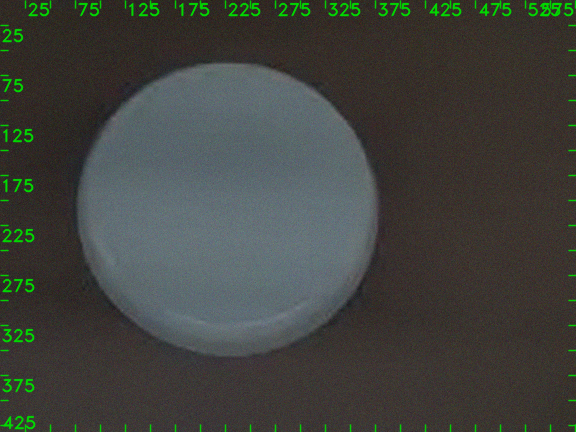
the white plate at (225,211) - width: 18 cm
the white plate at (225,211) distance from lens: 53 cm
